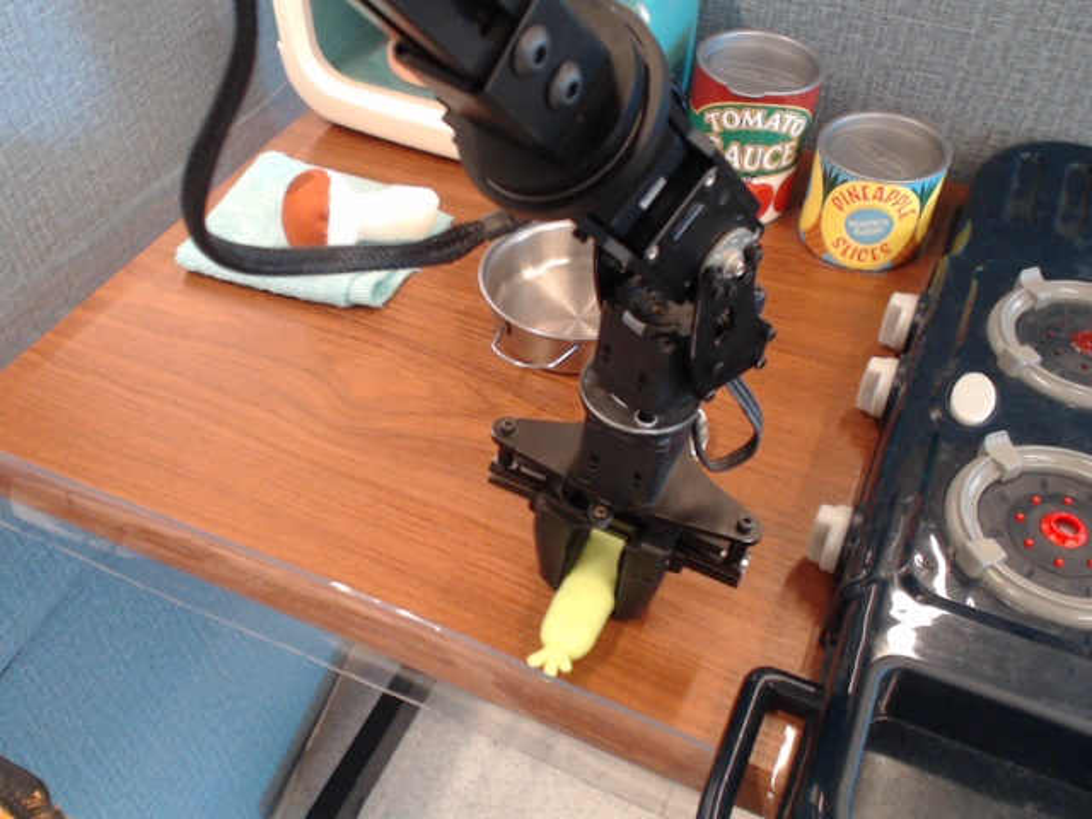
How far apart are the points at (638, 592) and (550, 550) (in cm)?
3.6
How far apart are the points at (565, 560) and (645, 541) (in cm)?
3.9
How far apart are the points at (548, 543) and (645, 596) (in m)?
0.040
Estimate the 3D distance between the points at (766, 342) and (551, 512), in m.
0.102
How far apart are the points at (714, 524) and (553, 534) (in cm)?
6.1
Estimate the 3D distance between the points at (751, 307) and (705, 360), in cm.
2.0
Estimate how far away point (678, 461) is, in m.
0.371
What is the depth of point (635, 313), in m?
0.303
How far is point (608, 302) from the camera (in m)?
0.309
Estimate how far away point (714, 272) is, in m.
0.269
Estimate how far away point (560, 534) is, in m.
0.377
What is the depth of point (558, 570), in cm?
39.4
